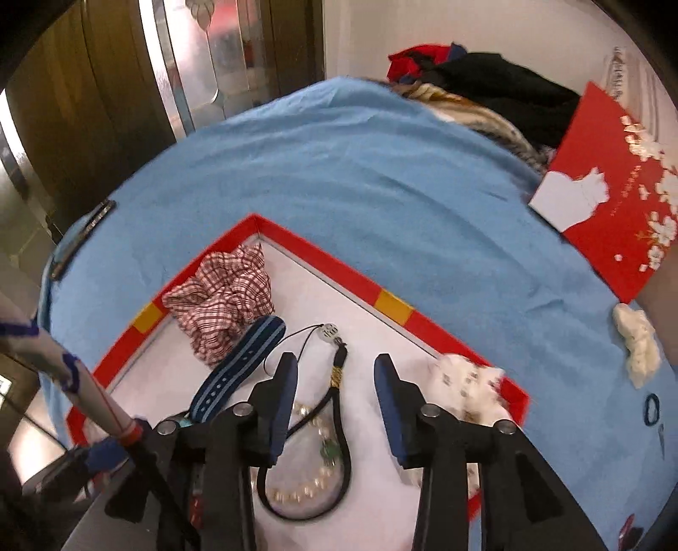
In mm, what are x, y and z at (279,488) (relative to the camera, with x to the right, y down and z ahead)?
(-34, 118, 121)

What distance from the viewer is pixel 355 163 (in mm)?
298

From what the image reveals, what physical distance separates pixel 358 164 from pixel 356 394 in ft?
0.869

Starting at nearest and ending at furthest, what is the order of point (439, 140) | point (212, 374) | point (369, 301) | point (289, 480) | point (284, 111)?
point (289, 480)
point (212, 374)
point (369, 301)
point (439, 140)
point (284, 111)

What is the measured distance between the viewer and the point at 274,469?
13.0 cm

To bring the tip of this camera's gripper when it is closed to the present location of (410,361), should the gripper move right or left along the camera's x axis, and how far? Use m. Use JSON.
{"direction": "right", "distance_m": 0.051}

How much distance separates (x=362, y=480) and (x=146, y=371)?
17.8cm

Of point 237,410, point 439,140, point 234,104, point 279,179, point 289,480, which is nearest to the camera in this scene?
point 237,410

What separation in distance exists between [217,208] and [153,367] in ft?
0.582

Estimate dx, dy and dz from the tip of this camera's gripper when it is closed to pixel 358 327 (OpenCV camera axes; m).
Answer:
(0.016, -0.012, 0.053)

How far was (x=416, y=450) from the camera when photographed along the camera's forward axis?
0.208ft

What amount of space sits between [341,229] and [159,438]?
0.219 meters

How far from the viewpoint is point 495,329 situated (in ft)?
0.615

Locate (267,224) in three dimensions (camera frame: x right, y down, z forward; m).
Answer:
(-0.055, -0.056, 0.203)

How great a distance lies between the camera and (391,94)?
1.206ft

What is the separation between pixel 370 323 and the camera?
7.23 inches

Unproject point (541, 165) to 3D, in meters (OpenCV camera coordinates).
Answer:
(0.355, -0.218, 0.301)

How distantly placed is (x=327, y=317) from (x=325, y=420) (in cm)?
7.2

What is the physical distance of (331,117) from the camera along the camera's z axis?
0.357m

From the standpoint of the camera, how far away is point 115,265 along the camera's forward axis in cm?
22.0

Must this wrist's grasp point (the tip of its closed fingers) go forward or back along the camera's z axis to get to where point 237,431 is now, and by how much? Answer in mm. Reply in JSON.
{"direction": "back", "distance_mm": 63}

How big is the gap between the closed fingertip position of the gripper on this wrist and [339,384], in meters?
0.040

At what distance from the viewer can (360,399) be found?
157 millimetres

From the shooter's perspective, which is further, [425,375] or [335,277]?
[335,277]

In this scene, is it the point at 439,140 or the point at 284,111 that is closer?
the point at 439,140

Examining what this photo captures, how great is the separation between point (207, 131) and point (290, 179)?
25.0 cm

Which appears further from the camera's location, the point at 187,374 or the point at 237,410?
the point at 187,374
